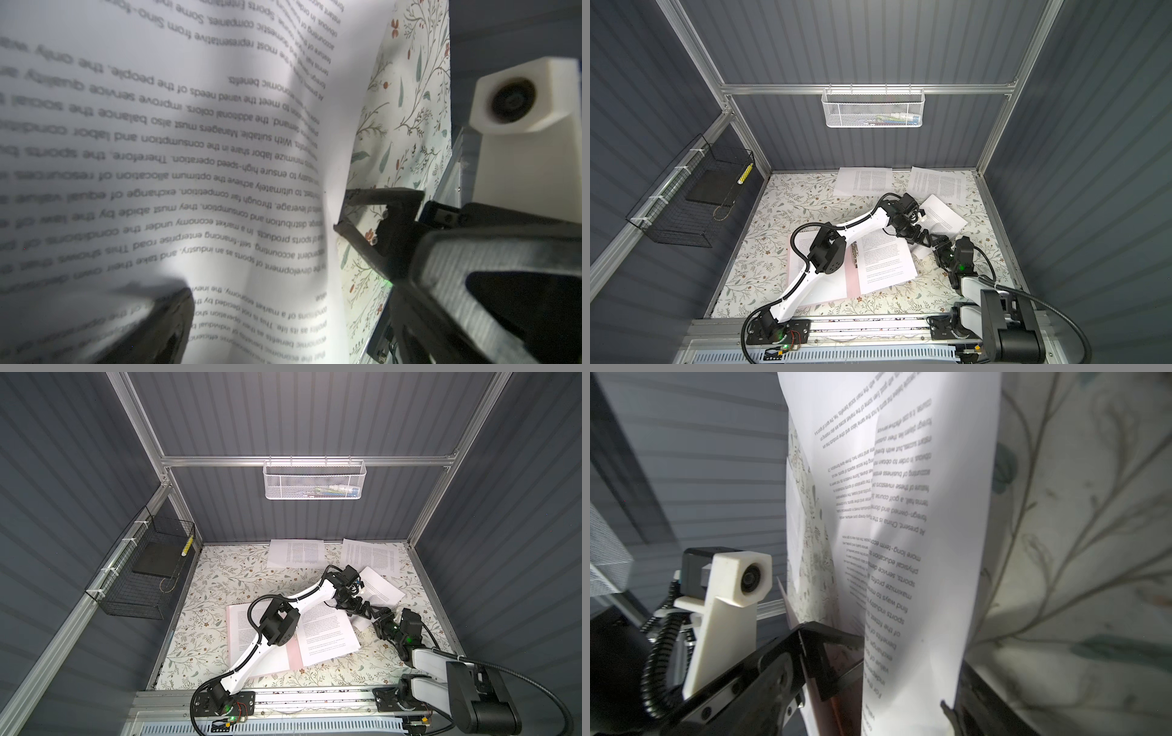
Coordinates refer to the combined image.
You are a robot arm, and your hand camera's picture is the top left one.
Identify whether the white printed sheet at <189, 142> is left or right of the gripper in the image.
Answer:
left
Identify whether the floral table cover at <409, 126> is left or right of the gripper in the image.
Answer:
right
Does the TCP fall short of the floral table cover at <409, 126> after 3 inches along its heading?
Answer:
Yes
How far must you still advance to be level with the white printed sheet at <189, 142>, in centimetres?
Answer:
1.9
